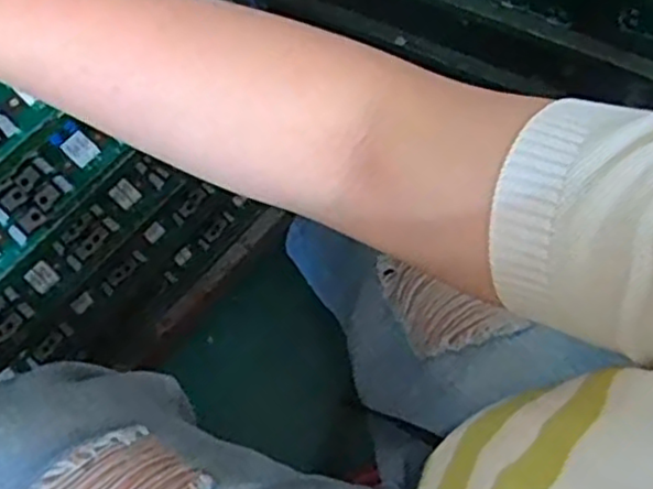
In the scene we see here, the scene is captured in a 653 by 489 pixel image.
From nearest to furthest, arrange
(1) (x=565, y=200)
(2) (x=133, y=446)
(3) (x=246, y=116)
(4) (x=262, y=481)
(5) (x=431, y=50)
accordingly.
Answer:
1. (1) (x=565, y=200)
2. (3) (x=246, y=116)
3. (2) (x=133, y=446)
4. (4) (x=262, y=481)
5. (5) (x=431, y=50)

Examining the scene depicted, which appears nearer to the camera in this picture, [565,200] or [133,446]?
[565,200]

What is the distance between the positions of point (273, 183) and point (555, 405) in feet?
0.507

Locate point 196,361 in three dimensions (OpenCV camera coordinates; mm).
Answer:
(-199, 177, 1139)

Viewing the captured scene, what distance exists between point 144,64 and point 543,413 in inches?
8.72

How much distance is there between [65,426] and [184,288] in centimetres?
49.3

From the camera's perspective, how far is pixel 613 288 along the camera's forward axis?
26.4 cm

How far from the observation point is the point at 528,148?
0.912 ft

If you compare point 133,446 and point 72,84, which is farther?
point 133,446

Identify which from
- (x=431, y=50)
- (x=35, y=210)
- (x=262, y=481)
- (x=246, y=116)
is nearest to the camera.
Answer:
(x=246, y=116)

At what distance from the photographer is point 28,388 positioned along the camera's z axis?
44.9 centimetres

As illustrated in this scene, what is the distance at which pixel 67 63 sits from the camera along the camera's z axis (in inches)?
12.17

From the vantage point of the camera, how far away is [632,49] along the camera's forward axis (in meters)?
0.729

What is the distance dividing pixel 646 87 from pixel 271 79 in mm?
578

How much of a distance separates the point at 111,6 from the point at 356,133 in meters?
0.119

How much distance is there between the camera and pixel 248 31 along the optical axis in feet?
1.025

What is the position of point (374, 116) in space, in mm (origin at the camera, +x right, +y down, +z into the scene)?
(21, -56, 311)

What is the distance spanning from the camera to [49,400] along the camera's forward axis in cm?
44.4

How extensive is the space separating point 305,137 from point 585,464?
0.168 meters

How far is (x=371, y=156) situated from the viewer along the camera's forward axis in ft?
1.027

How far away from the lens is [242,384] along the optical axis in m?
1.145

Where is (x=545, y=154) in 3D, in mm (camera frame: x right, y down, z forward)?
(83, -34, 274)
